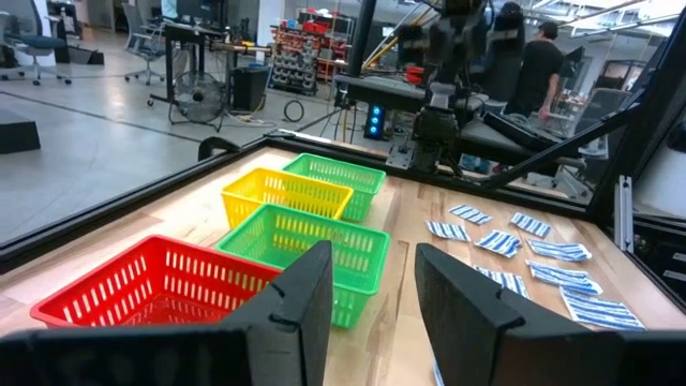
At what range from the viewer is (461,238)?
55.4 centimetres

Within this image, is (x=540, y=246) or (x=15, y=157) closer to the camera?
(x=540, y=246)

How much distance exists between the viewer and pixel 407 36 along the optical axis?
555mm

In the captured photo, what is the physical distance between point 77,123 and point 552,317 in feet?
11.87

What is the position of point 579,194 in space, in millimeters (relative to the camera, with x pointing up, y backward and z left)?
(4, -775, -525)

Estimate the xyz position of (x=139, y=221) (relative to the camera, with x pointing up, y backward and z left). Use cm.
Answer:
(-3.3, -45.3, 27.1)

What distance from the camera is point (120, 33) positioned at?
465.2 cm

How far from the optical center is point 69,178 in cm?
203.9

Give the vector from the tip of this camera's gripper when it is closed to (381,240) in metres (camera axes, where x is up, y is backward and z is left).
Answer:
(-0.032, -0.287, -0.030)

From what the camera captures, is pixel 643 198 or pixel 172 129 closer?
pixel 643 198

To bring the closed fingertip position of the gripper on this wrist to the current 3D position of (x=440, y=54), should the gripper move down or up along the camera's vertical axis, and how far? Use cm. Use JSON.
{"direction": "up", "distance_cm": 24.0}

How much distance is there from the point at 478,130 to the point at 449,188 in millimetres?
442

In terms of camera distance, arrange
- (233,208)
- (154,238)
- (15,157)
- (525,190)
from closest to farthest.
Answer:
(154,238)
(233,208)
(525,190)
(15,157)

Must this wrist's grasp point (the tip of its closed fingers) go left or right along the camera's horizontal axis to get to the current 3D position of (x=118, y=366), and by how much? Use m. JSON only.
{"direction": "left", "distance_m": 0.034}

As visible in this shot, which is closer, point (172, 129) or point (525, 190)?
point (525, 190)

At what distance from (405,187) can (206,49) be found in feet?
11.58

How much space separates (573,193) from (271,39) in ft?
13.01

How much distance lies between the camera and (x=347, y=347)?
12.72 inches

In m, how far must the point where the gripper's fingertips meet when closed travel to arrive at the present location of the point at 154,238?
0.28

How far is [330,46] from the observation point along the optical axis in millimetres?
3857

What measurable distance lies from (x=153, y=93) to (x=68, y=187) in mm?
2169

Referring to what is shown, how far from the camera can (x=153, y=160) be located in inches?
96.65

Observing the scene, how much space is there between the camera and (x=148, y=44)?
12.869ft

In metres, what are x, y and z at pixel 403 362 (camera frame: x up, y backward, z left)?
(-0.153, -0.317, -0.053)

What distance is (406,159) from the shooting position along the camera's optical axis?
2.677ft

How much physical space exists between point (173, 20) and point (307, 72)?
1417mm

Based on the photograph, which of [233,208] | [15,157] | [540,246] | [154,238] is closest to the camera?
[154,238]
